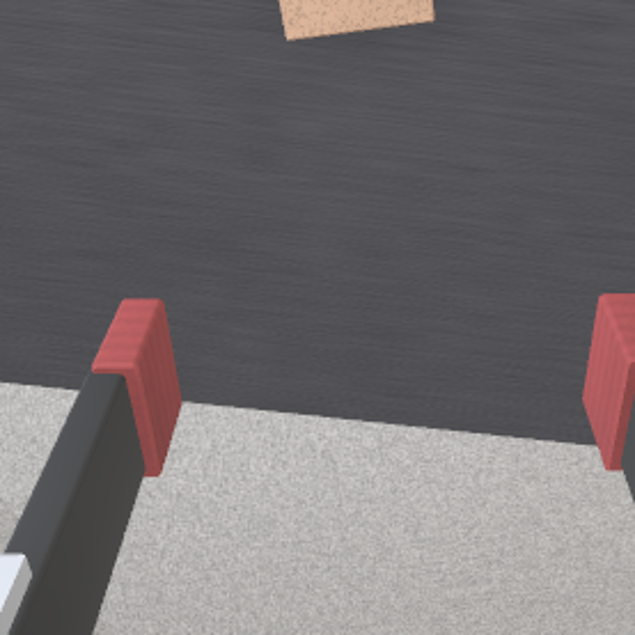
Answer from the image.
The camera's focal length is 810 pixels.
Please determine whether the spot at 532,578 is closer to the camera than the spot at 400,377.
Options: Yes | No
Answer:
No
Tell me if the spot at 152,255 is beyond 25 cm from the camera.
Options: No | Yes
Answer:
Yes
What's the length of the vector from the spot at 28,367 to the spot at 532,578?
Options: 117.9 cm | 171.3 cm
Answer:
171.3 cm
